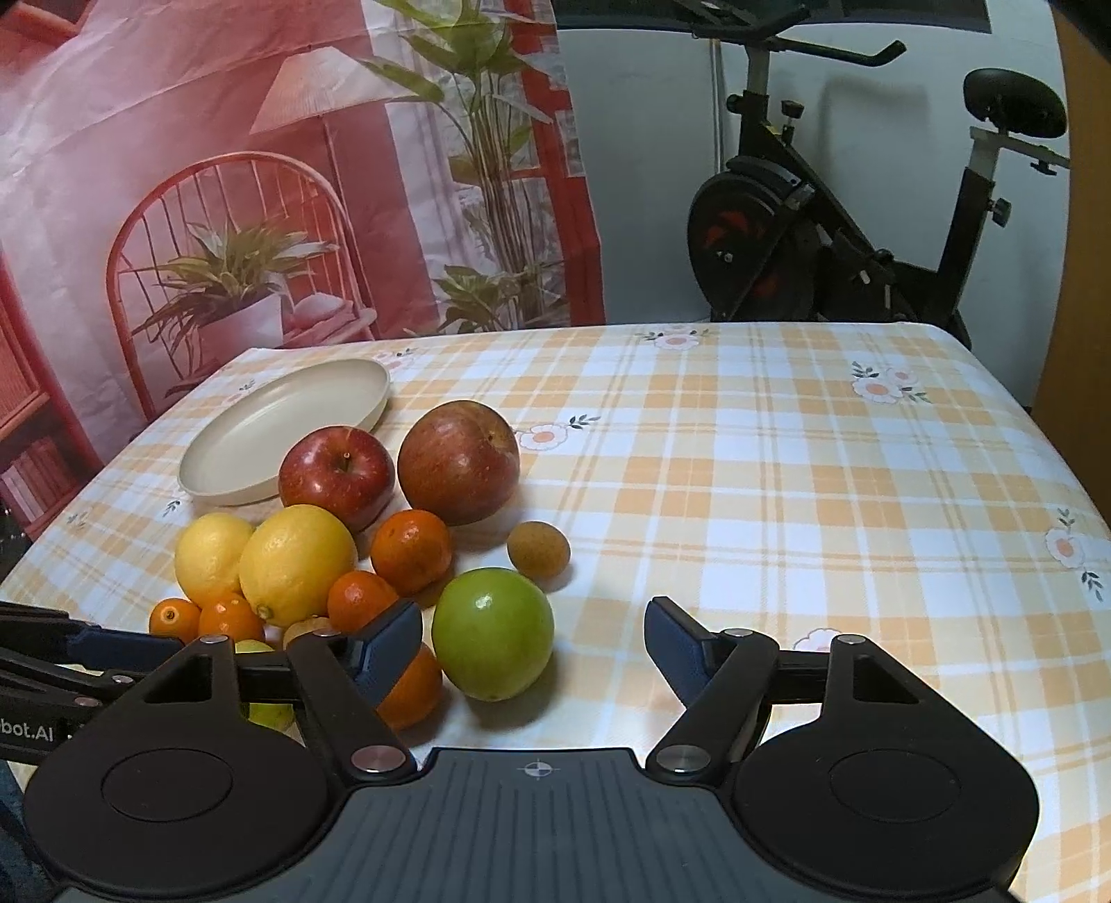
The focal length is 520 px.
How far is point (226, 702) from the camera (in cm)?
6.2
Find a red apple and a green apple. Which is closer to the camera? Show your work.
Red apple: pixel (457, 459), depth ≈ 24.7 cm
Green apple: pixel (491, 622), depth ≈ 17.2 cm
Comparison: 17.2 < 24.7
Closer: green apple
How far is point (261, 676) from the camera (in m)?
0.082
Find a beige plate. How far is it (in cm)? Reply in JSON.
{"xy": [233, 459], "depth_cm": 39.3}
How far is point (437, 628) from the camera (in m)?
0.181
